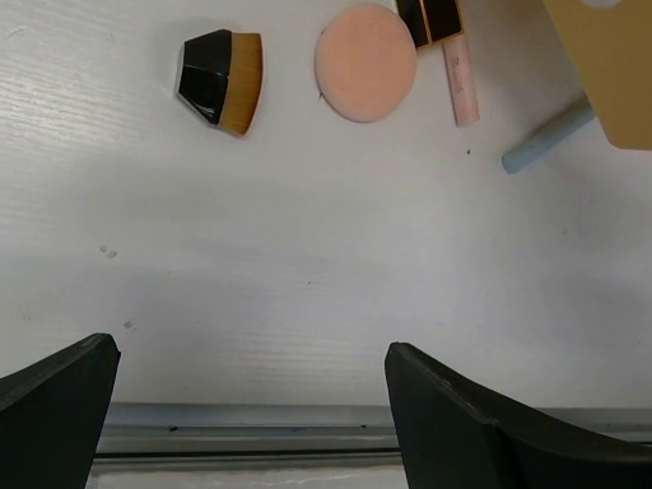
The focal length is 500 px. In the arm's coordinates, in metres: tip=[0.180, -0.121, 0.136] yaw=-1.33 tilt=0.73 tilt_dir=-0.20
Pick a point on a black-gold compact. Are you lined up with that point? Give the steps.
Black-gold compact: pixel (428, 8)
Where the gripper would land if it went straight down: (172, 270)
Offset right in the picture ≈ 0.133 m
Offset up in the picture ≈ 0.135 m
Picture right, in the arm's axes = (cos(yaw), sin(yaw)) = (cos(-1.33), sin(-1.33)) = (0.238, -0.971)
Picture up, in the arm's axes = (-sin(yaw), cos(yaw)) = (0.971, 0.238)
Move = offset right × picture right + offset up × picture up = 0.133 × (0.238, -0.971) + 0.135 × (0.971, 0.238) = (0.163, -0.097) m
Goal = tip + move = (0.180, -0.121) + (0.163, -0.097) = (0.343, -0.218) m
Length of the move = √(0.163² + (-0.097)²) = 0.190 m
Lined up (within 0.02 m)? 0.190 ≥ 0.02, so no
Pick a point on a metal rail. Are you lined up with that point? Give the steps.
Metal rail: pixel (269, 428)
Where the gripper would land if it went straight down: (172, 270)
Offset right in the picture ≈ 0.057 m
Offset up in the picture ≈ -0.106 m
Picture right, in the arm's axes = (cos(yaw), sin(yaw)) = (cos(-1.33), sin(-1.33)) = (0.238, -0.971)
Picture up, in the arm's axes = (-sin(yaw), cos(yaw)) = (0.971, 0.238)
Move = offset right × picture right + offset up × picture up = 0.057 × (0.238, -0.971) + (-0.106) × (0.971, 0.238) = (-0.089, -0.081) m
Goal = tip + move = (0.180, -0.121) + (-0.089, -0.081) = (0.091, -0.202) m
Length of the move = √((-0.089)² + (-0.081)²) = 0.120 m
Lined up (within 0.02 m)? 0.120 ≥ 0.02, so no
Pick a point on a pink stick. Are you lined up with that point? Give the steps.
Pink stick: pixel (460, 87)
Where the gripper would land if it went straight down: (172, 270)
Offset right in the picture ≈ 0.169 m
Offset up in the picture ≈ 0.101 m
Picture right, in the arm's axes = (cos(yaw), sin(yaw)) = (cos(-1.33), sin(-1.33)) = (0.238, -0.971)
Picture up, in the arm's axes = (-sin(yaw), cos(yaw)) = (0.971, 0.238)
Move = offset right × picture right + offset up × picture up = 0.169 × (0.238, -0.971) + 0.101 × (0.971, 0.238) = (0.138, -0.140) m
Goal = tip + move = (0.180, -0.121) + (0.138, -0.140) = (0.318, -0.261) m
Length of the move = √(0.138² + (-0.140)²) = 0.197 m
Lined up (within 0.02 m)? 0.197 ≥ 0.02, so no
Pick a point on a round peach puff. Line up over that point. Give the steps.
Round peach puff: pixel (366, 61)
Where the gripper would land if it went straight down: (172, 270)
Offset right in the picture ≈ 0.105 m
Offset up in the picture ≈ 0.109 m
Picture right, in the arm's axes = (cos(yaw), sin(yaw)) = (cos(-1.33), sin(-1.33)) = (0.238, -0.971)
Picture up, in the arm's axes = (-sin(yaw), cos(yaw)) = (0.971, 0.238)
Move = offset right × picture right + offset up × picture up = 0.105 × (0.238, -0.971) + 0.109 × (0.971, 0.238) = (0.131, -0.076) m
Goal = tip + move = (0.180, -0.121) + (0.131, -0.076) = (0.311, -0.197) m
Length of the move = √(0.131² + (-0.076)²) = 0.151 m
Already lined up (within 0.02 m)? 0.151 ≥ 0.02, so no
